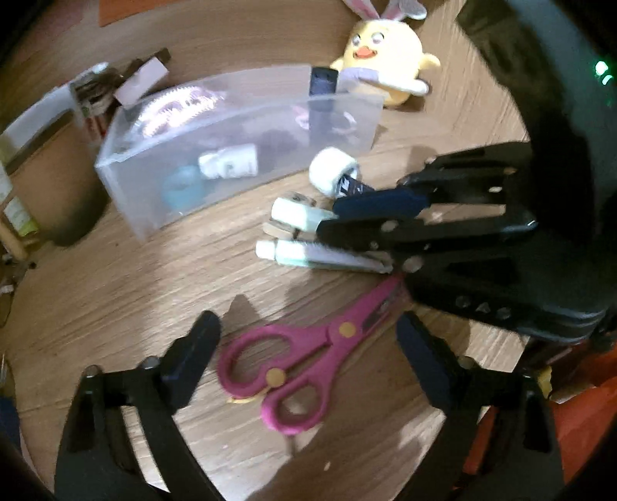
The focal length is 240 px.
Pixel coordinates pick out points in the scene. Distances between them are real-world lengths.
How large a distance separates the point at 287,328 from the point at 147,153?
13.5 centimetres

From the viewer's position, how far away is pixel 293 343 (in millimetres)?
117

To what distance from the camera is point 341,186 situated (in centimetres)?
17.4

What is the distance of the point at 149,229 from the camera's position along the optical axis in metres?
0.16

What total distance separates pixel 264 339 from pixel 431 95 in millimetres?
484

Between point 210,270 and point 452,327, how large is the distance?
0.544 feet

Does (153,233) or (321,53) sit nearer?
(153,233)

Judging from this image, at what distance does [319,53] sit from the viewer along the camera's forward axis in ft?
1.10

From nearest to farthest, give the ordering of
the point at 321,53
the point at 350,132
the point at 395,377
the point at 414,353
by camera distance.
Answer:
the point at 414,353 → the point at 395,377 → the point at 350,132 → the point at 321,53

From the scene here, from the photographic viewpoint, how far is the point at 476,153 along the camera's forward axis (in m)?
0.11

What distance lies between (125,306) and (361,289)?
16.2 cm

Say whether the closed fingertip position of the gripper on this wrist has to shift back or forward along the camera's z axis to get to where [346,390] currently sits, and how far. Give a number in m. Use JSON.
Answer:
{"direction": "back", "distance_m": 0.022}

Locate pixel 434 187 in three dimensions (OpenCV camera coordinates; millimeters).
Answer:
(68, -34, 113)

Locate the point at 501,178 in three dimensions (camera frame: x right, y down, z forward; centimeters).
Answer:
(9.6, -3.6, 8.5)

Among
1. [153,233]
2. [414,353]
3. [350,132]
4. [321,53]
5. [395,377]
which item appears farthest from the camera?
[321,53]

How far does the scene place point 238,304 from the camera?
0.14m

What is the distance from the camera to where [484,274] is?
0.202ft

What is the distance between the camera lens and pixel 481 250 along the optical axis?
0.219ft

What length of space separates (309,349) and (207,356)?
0.169 ft

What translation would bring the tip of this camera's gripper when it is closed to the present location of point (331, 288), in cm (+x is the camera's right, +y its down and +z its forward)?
(1.4, -1.1, 1.5)

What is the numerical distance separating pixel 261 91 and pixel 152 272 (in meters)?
0.26

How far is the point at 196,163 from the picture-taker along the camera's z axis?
0.474 ft

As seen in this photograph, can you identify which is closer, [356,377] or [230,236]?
[356,377]

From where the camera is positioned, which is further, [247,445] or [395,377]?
[395,377]

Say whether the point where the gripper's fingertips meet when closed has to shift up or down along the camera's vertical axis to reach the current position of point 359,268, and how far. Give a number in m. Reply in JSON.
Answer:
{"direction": "up", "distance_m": 0.024}

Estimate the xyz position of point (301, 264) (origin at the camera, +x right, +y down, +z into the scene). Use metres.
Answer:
(-0.004, 0.009, 0.143)

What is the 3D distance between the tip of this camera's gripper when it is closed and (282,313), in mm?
15
